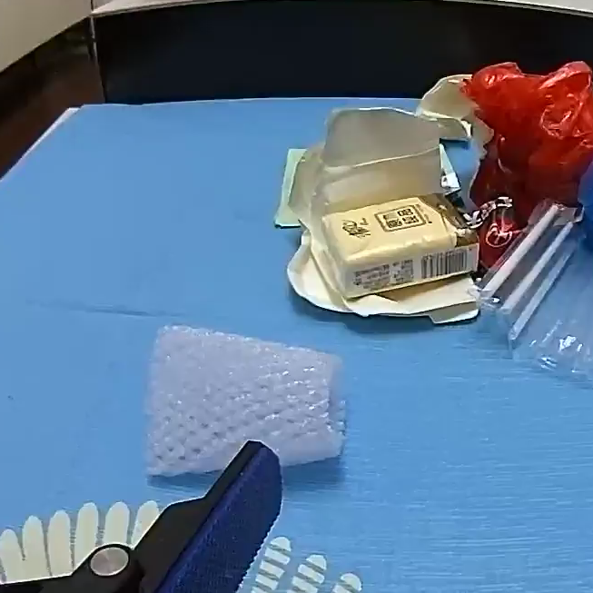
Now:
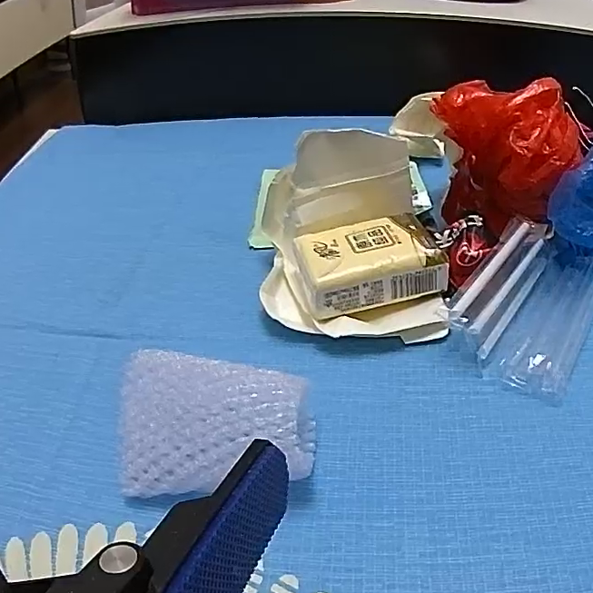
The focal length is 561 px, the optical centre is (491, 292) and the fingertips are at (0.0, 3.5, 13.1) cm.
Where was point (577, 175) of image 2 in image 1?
out of view
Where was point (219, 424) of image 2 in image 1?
[249, 401]
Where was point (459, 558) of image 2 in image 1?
[489, 541]
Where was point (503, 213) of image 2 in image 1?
[532, 196]
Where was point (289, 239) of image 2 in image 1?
[317, 217]
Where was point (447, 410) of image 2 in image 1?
[478, 391]
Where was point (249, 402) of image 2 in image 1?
[280, 380]
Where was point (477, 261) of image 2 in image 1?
[507, 243]
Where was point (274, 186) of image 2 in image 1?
[303, 164]
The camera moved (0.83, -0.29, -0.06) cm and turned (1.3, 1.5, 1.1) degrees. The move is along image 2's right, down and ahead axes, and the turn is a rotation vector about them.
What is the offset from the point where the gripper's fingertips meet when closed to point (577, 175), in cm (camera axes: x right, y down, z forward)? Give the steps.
In image 1: out of view, so can't triangulate
Depth by eye ≈ 29.6 cm
Right of the camera = (x − centre x) × depth / focal length = (577 − 491) × 29.6 / 561 = 4.5 cm
Down from the camera = (y − centre y) × depth / focal length = (175 − 292) × 29.6 / 561 = -6.2 cm
From the fingertips = (right, down, depth) − fingertips = (4.5, -6.2, 29.6) − (0.0, 3.5, 13.1) = (4.5, -9.7, 16.5) cm
Between the fingers? no
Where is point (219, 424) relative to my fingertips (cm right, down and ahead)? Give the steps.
In image 1: (249, 401)
Lens distortion: too large to triangulate
Depth by eye ≈ 19.3 cm
Right of the camera ≈ -10.5 cm
Down from the camera ≈ 5.1 cm
From the fingertips = (right, down, depth) − fingertips = (-10.5, 5.1, 19.3) − (0.0, 3.5, 13.1) = (-10.5, 1.6, 6.2) cm
Between the fingers? no
